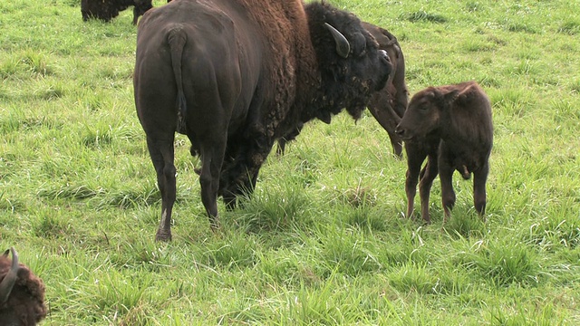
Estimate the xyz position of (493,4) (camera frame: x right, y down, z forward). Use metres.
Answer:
(4.14, -3.23, 29.33)

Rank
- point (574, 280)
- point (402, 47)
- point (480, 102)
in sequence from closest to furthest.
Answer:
point (574, 280), point (480, 102), point (402, 47)

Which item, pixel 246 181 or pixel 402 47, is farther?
pixel 402 47

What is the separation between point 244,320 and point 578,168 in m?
6.13

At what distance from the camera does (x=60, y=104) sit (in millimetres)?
17750

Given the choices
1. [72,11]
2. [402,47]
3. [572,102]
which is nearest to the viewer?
[572,102]

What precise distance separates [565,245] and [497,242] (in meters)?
0.77

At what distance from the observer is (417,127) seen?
1081 cm

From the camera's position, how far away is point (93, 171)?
1348 cm

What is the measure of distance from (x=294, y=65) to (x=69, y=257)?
3.94 m

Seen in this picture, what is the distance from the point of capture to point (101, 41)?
25078mm

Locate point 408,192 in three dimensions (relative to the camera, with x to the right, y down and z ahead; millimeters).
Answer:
(957, 238, 11672)

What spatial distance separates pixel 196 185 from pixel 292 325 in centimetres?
573

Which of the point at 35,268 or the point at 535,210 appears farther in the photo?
the point at 535,210

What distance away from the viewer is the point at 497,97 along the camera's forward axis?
59.1 ft

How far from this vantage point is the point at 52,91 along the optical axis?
18.8 m

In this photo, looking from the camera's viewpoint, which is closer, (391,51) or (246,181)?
(246,181)

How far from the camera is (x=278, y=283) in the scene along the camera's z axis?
8.87 meters

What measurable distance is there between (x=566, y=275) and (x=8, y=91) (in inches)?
443

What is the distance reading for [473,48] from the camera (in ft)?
76.4

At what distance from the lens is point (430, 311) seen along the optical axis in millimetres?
7977

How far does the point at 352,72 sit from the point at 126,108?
4442 mm

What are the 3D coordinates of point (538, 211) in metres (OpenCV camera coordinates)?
(1.91, 0.37, 11.09)
